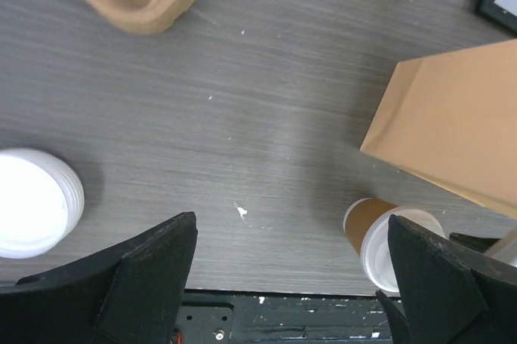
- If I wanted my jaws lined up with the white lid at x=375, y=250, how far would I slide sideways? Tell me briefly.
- Roughly 7.8 cm to the right.
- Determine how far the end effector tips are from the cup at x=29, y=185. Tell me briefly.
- roughly 25.5 cm
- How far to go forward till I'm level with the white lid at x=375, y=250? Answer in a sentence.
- The white lid at x=375, y=250 is 6.8 cm ahead.
